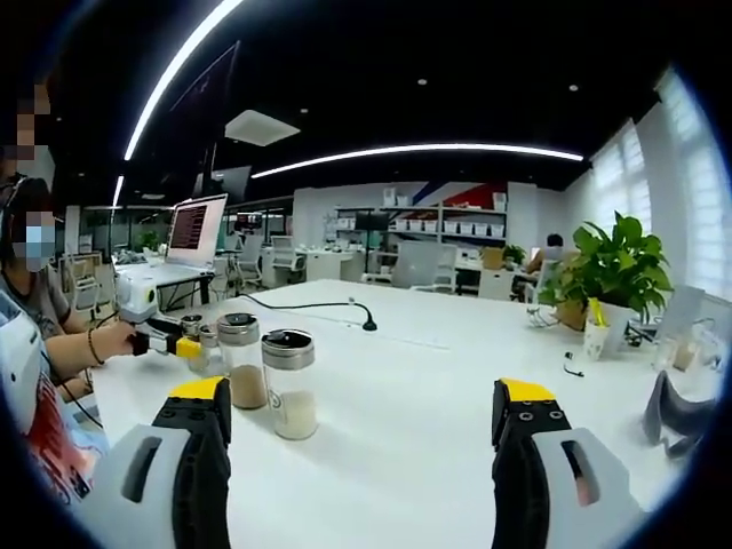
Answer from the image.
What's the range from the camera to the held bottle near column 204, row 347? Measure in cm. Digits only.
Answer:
29.3
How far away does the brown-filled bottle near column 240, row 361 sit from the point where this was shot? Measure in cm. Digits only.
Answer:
25.2
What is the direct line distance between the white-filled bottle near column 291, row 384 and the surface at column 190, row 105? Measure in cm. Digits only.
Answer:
95.5
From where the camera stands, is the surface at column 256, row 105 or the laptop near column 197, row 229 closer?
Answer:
laptop near column 197, row 229
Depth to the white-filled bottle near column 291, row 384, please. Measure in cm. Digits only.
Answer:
21.4
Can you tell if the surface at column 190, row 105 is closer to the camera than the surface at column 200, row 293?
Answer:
Yes
